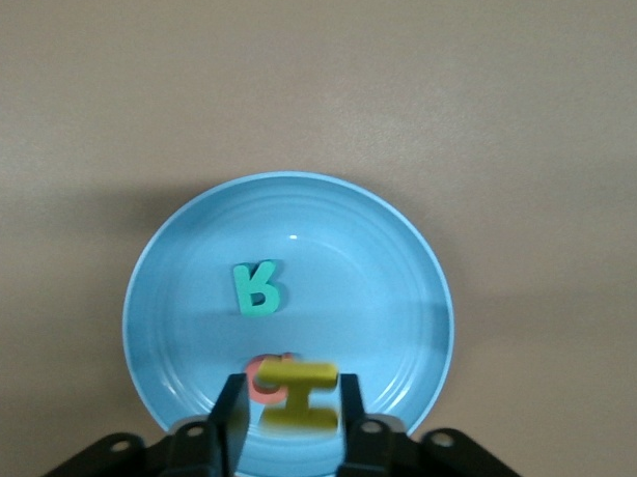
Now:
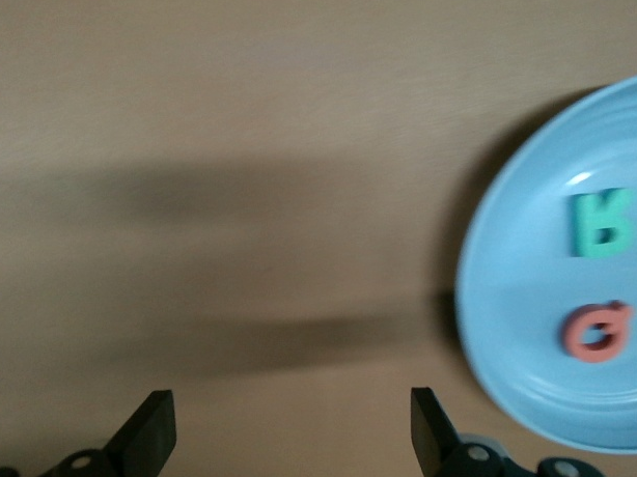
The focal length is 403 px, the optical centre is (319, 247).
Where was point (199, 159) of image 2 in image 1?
out of view
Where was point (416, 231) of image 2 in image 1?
[113, 288]
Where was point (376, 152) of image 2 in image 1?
[74, 223]
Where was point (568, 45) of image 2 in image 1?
[221, 144]
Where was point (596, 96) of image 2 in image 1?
[210, 191]
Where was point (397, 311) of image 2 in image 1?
[104, 353]
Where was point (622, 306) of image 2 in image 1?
[285, 357]
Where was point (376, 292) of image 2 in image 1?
[84, 337]
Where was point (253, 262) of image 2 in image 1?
out of view
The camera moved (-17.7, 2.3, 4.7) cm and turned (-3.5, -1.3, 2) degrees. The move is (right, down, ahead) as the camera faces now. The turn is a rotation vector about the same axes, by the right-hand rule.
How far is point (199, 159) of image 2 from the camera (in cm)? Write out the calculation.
In image 1: out of view, so can't triangulate
Estimated depth ≈ 20.5 cm
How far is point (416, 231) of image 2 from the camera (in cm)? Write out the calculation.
In image 1: (113, 288)
Lens distortion: small
With the camera's turn undone = (113, 288) rotated by (3.5, 1.3, -2) degrees = (126, 270)
Disparity in x = 126 - 416 = -290 px
Pixels from centre = 126 - 319 = -193 px
Depth = (focal length * move right - pixels from centre * move ahead) / disparity = (403 * (-17.7) - (-193) * 4.7) / (-290) = (-7133.1 - (-907.1)) / (-290) = -6226 / (-290) = 21.5 cm
